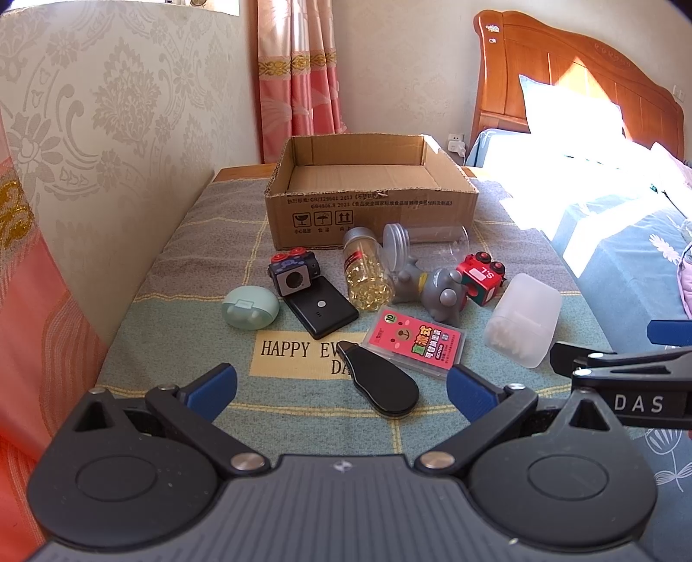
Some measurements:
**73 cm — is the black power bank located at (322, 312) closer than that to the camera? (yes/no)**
yes

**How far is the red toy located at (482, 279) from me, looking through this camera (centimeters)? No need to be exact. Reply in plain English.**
The range from the camera to the red toy located at (482, 279) is 32 cm.

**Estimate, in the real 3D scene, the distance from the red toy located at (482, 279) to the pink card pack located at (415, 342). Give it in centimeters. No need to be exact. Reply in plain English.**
distance from the red toy located at (482, 279) to the pink card pack located at (415, 342) is roughly 11 cm

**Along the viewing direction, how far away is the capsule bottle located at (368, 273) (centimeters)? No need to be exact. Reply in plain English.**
The distance from the camera to the capsule bottle located at (368, 273) is 30 cm.

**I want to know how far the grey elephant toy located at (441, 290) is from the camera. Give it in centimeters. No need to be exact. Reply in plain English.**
The z-distance from the camera to the grey elephant toy located at (441, 290) is 29 cm.

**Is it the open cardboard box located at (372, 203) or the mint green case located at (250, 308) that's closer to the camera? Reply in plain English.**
Of the two, the open cardboard box located at (372, 203) and the mint green case located at (250, 308), the one nearest the camera is the mint green case.

